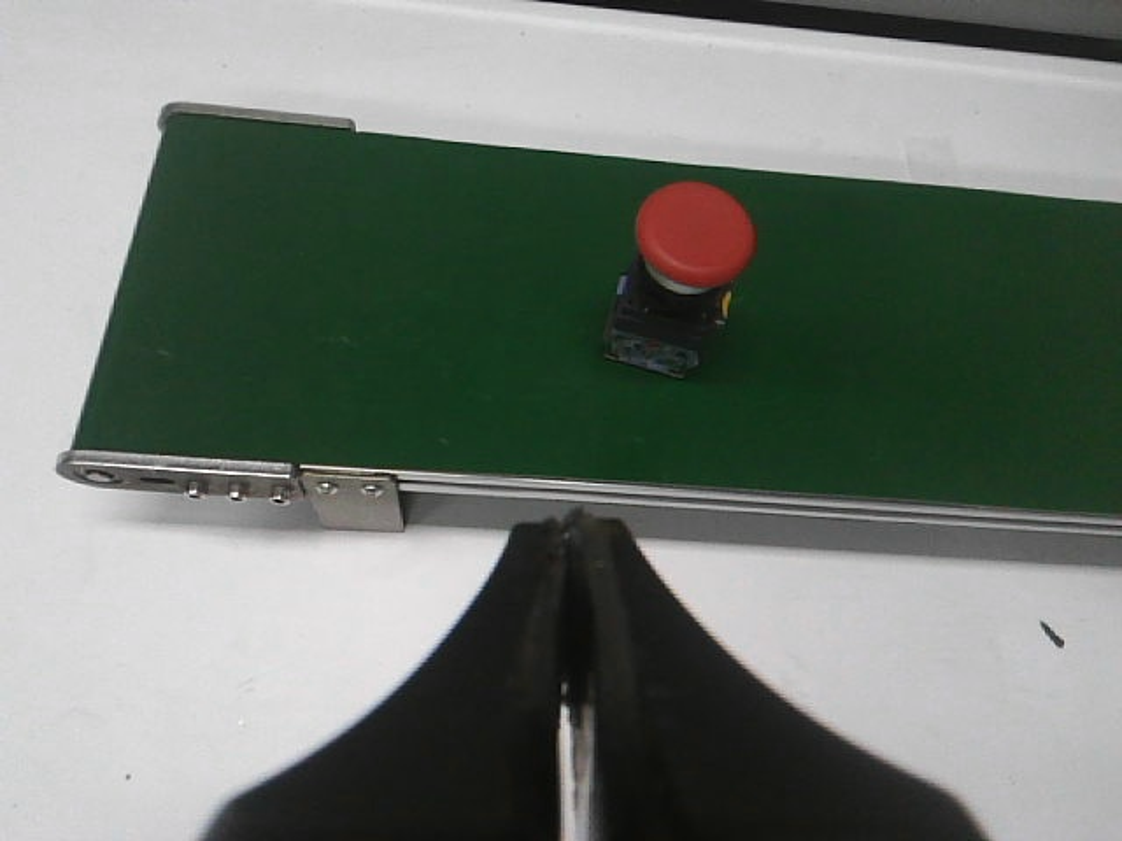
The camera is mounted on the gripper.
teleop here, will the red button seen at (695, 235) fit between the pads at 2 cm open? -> no
